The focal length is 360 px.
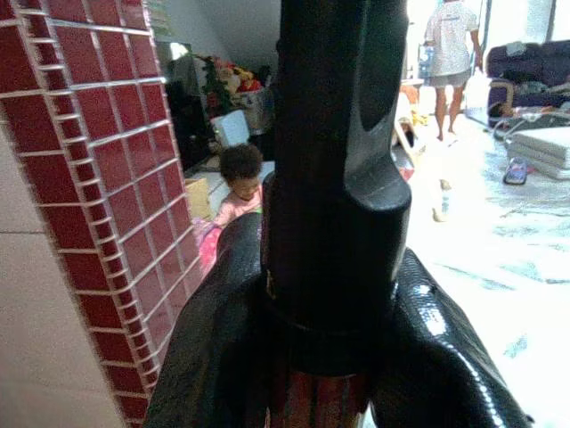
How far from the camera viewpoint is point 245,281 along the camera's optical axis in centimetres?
6.4

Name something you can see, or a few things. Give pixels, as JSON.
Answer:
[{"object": "black grip", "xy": [333, 169]}]

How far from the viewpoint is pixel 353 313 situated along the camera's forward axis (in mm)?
57

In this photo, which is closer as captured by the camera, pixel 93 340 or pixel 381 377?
pixel 381 377

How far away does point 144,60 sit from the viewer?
44.0cm

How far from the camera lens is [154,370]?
17.42 inches

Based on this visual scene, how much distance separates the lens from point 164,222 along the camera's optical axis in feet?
1.553

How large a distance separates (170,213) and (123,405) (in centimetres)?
25.9

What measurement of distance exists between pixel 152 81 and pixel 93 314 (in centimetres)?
29.0

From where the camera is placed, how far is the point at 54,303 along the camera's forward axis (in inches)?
16.63

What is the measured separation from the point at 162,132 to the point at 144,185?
0.087 metres

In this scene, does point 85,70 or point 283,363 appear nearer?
point 283,363

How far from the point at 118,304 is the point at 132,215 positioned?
0.099m

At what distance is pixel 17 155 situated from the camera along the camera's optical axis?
33.9cm

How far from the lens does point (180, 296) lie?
50.4cm

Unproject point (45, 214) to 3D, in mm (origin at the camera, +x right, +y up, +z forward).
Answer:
(-243, 1, 364)

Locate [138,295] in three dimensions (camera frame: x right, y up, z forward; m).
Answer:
(-0.169, -0.092, 0.412)
